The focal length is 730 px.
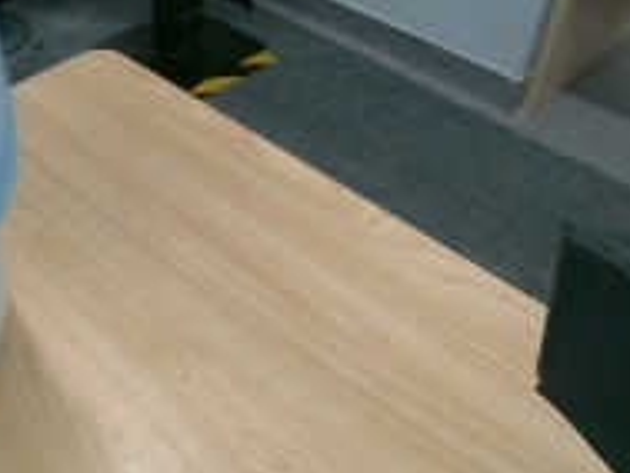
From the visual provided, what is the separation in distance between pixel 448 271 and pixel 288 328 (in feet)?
0.363

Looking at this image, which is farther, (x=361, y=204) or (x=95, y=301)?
(x=361, y=204)

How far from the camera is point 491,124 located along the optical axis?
1580 mm

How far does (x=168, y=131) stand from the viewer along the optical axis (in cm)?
54.8

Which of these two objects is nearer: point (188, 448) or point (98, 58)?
point (188, 448)

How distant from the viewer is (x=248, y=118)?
1.552 metres

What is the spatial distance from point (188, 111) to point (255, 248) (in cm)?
15.6

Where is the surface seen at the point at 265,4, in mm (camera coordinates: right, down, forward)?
(-133, -609, 1887)

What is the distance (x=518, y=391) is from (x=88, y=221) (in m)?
0.282

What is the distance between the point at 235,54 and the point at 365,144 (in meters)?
0.417

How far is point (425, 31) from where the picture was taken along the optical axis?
165.6 cm

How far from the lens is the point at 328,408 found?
39.5cm

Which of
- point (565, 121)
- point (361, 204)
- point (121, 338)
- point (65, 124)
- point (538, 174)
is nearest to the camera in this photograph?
point (121, 338)

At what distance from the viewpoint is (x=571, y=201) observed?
4.691ft

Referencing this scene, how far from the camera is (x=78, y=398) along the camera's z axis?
1.251ft

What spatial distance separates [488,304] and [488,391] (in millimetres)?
62

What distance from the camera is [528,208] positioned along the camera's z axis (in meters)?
1.407

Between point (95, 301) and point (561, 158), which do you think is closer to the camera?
point (95, 301)

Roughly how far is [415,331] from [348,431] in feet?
0.258

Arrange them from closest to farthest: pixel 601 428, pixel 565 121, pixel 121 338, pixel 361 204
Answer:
pixel 601 428
pixel 121 338
pixel 361 204
pixel 565 121

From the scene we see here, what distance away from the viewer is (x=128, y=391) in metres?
0.388

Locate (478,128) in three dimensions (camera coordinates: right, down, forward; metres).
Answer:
(0.329, -0.226, 1.572)

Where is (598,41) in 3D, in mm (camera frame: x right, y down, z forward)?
(611, -431, 1700)
